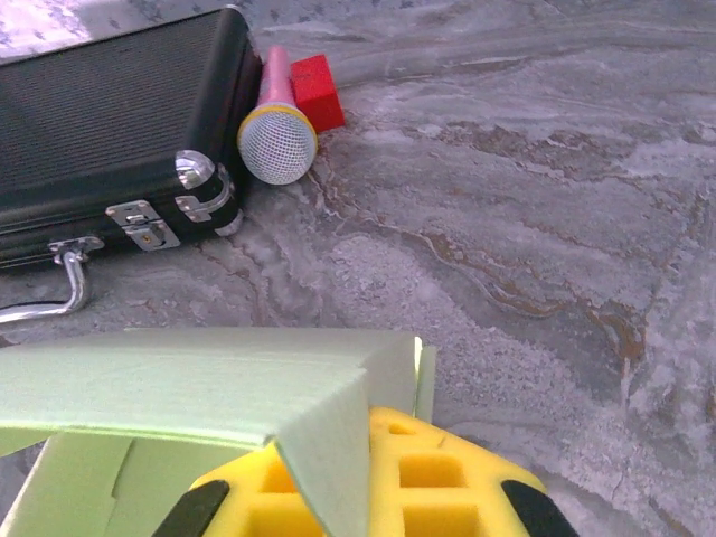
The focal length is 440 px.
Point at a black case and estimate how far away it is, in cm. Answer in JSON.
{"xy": [120, 159], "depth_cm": 25.1}
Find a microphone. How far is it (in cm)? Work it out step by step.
Position in the image: (276, 139)
Edges: (239, 130), (297, 109)
Span in the image = √((297 - 239)² + (130 - 109)²) = 62 px
Real span ≈ 4.0 cm
Distance = focal length · real span / span in the image = 440 · 4.0 / 62 = 28.4 cm
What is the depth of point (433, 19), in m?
0.41
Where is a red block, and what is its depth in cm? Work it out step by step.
Position in the image: (314, 88)
Edges: (296, 100), (336, 89)
Span in the image = √((336 - 296)² + (100 - 89)²) = 41 px
Real span ≈ 3.0 cm
Distance = focal length · real span / span in the image = 440 · 3.0 / 41 = 32.2 cm
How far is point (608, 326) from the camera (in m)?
0.20
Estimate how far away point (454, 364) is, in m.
0.21
